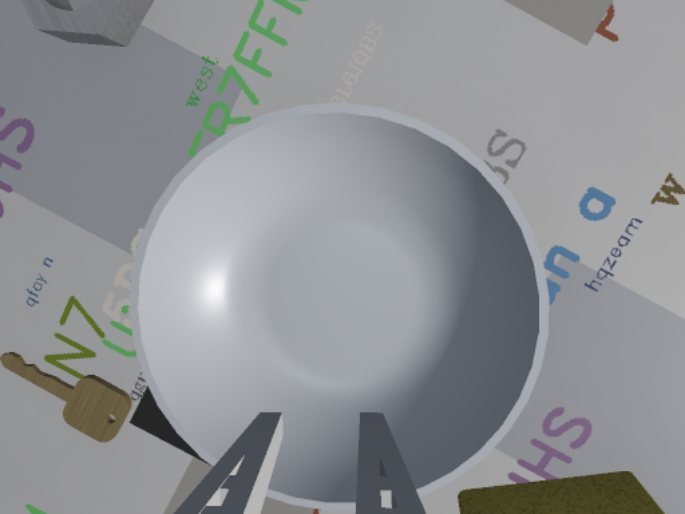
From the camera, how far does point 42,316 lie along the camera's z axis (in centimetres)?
22.3

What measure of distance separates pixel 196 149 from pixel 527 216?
12.7cm

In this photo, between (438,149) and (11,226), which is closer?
(438,149)

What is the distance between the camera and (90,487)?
0.770 ft

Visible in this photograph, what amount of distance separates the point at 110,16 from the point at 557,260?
17.9 cm

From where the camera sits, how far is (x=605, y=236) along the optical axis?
0.660ft

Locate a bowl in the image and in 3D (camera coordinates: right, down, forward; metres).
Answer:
[340, 297], at (-0.001, 0.016, 0.208)

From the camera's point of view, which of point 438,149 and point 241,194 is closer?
point 438,149

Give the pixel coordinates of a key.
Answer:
(80, 399)

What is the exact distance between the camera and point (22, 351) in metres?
0.226

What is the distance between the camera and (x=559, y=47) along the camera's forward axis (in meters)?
0.191

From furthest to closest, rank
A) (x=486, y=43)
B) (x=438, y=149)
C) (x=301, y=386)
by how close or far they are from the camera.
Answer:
1. (x=301, y=386)
2. (x=486, y=43)
3. (x=438, y=149)

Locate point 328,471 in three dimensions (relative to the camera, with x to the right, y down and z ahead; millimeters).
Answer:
(-5, 78, 199)

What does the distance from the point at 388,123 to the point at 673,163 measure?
0.108 m

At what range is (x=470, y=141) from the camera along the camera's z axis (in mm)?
199

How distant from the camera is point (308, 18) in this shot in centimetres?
19.6

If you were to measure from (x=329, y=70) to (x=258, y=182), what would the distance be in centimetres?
4.9

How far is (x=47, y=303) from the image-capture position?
0.222 metres

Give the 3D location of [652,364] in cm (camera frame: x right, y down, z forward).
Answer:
(11.9, 4.1, 20.8)
